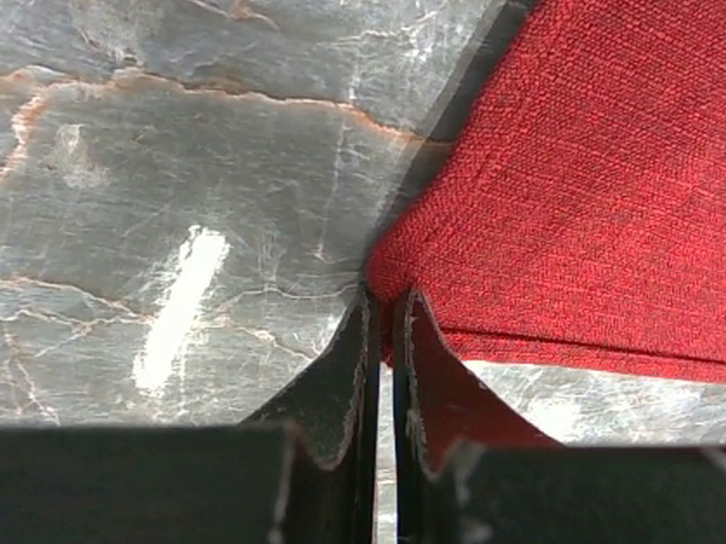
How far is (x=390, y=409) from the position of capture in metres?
0.088

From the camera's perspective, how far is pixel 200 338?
5.91 inches

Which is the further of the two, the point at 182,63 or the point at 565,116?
the point at 565,116

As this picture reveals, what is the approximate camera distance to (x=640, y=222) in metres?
0.154

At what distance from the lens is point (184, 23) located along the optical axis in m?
0.100

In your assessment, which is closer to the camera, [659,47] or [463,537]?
[463,537]

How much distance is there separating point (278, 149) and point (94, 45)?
3.4 centimetres

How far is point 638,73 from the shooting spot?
0.124 m

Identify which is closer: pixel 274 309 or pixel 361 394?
pixel 361 394

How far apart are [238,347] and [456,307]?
0.051 metres

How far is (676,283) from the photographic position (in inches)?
6.88

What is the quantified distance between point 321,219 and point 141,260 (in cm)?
3.5

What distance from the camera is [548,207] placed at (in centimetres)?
14.3

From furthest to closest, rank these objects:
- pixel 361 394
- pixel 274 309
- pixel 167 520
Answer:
pixel 274 309, pixel 361 394, pixel 167 520

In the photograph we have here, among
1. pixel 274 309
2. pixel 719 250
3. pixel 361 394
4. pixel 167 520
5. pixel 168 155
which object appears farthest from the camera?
pixel 719 250

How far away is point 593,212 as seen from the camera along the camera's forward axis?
148 mm

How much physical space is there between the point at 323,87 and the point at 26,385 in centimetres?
9.1

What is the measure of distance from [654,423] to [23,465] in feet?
0.774

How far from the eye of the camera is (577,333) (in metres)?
0.179

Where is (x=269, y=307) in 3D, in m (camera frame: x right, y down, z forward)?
(-0.020, 0.007, 0.148)

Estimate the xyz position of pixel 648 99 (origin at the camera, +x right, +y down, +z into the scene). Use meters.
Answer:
(0.056, -0.034, 0.129)

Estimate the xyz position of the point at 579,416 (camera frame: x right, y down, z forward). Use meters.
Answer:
(0.069, 0.046, 0.217)

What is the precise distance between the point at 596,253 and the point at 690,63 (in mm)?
49
